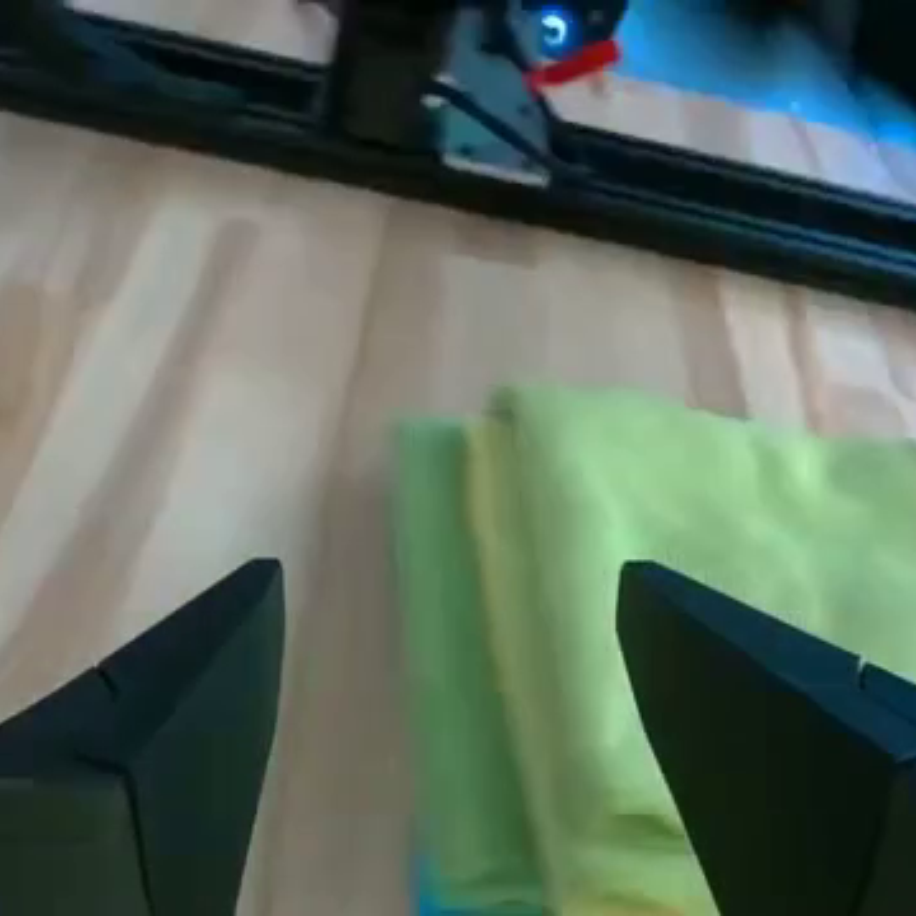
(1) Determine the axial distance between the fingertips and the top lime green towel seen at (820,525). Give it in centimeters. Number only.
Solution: 13.0
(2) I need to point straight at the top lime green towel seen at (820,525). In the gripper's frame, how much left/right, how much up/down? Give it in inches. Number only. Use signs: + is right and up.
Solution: 4.6, -2.0
